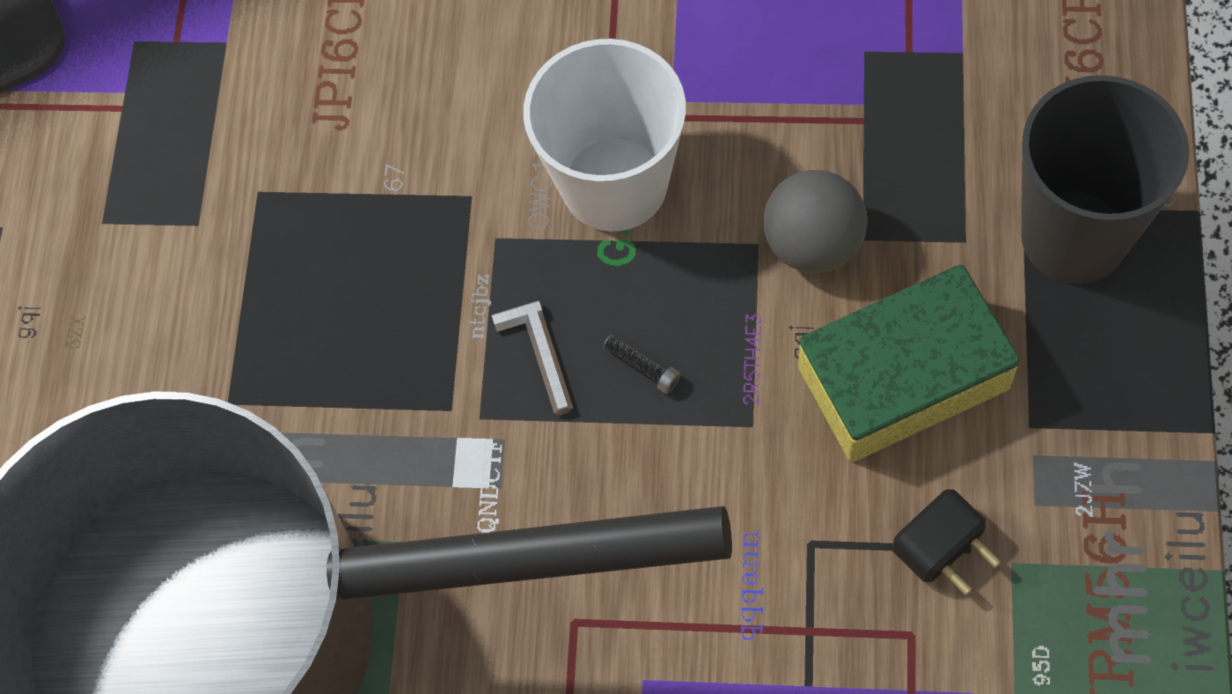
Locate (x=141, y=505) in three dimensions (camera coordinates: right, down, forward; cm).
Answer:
(-23.0, 7.7, 93.9)

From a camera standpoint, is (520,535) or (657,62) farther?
(657,62)

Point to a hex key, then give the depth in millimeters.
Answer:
(540, 350), 953 millimeters

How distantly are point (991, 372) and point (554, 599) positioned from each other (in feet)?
0.755

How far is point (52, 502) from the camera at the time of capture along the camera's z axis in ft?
2.947

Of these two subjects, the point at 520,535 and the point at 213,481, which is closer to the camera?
the point at 520,535

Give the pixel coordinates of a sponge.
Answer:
[907, 362]

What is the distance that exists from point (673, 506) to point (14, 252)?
0.369 metres

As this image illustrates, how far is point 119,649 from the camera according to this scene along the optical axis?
2.991 ft

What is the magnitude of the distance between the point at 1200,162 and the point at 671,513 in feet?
4.091

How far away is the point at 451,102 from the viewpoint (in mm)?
1021

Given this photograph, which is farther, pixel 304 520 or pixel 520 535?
pixel 304 520

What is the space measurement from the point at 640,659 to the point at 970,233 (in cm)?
27.1

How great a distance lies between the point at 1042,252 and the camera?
938mm

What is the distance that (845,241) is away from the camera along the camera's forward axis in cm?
93.3

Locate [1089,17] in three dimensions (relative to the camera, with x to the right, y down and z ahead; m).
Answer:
(0.249, -0.173, 1.017)

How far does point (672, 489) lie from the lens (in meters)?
0.929

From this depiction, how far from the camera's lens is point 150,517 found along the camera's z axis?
3.072 ft

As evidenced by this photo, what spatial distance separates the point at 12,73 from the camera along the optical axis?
3.391ft
